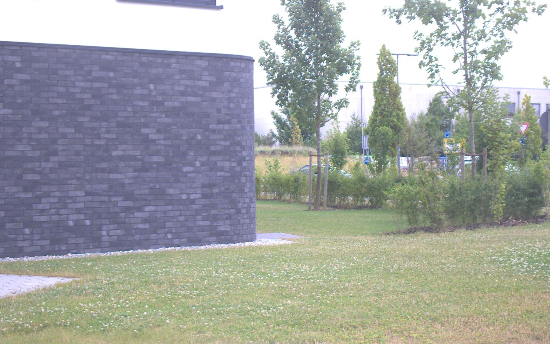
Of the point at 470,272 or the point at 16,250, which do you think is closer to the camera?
the point at 470,272

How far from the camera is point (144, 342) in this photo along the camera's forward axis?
24.8 feet

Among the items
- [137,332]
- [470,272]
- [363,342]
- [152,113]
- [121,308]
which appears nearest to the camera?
[363,342]

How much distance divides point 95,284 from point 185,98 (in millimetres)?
4492

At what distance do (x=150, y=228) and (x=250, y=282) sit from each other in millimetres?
4136

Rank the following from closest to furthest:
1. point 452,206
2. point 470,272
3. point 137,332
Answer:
point 137,332 < point 470,272 < point 452,206

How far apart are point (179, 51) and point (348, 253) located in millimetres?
3914

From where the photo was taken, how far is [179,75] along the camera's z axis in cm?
1453

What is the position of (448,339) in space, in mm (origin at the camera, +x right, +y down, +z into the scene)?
(1329, 1289, 7456)

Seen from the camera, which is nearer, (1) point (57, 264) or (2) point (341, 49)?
(1) point (57, 264)

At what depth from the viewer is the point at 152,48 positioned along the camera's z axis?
1430 centimetres

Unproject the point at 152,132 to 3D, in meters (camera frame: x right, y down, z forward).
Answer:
(-1.76, -0.51, 14.30)

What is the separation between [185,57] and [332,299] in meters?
6.28

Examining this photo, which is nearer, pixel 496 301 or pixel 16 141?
pixel 496 301

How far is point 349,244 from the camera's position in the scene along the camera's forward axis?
1497cm

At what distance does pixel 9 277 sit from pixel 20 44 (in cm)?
341

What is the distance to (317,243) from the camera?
600 inches

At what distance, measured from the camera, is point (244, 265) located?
12220 mm

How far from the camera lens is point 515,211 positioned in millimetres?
17463

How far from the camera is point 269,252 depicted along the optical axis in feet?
45.4

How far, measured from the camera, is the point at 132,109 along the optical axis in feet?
46.5

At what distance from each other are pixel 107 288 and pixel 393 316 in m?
3.43

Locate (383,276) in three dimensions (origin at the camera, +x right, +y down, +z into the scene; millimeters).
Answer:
(1224, 1182, 10839)
